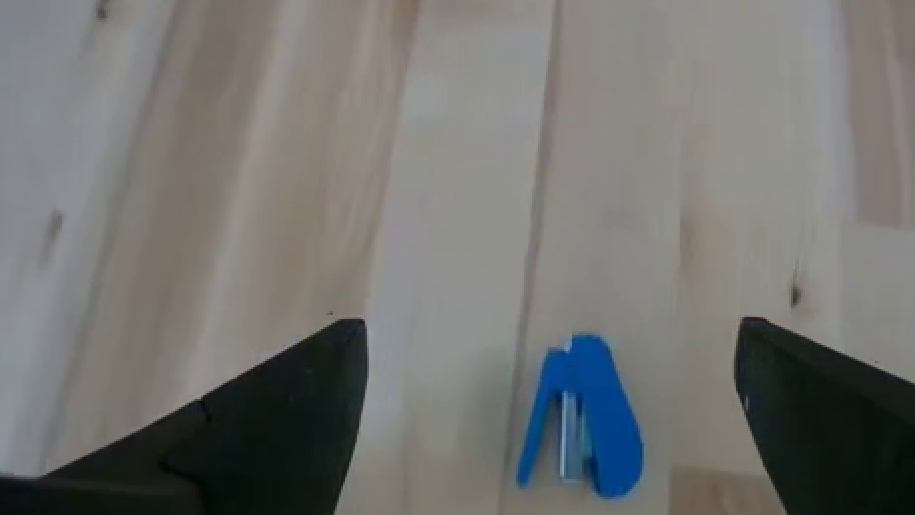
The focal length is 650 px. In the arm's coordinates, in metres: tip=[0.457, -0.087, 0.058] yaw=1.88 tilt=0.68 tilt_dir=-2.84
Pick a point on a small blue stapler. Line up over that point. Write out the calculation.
Small blue stapler: at (583, 444)
Spot straight below the gripper: (538, 382)
Error right in the image: about 0.010 m
Error up in the image: about -0.014 m
Image right, in the arm's axes = (cos(yaw), sin(yaw)) = (cos(1.88), sin(1.88)) = (-0.304, 0.953)
Image up, in the arm's axes = (-sin(yaw), cos(yaw)) = (-0.953, -0.304)
Move = error right * image right + error up * image up = 0.010 * (-0.304, 0.953) + (-0.014) * (-0.953, -0.304) = (0.010, 0.014) m
New position = tip + move = (0.457, -0.087) + (0.010, 0.014) = (0.467, -0.073) m
Distance to move = sqrt(0.010^2 + 0.014^2) = 0.017 m
Already lined up (within 0.02 m)? 0.017 < 0.02, so yes
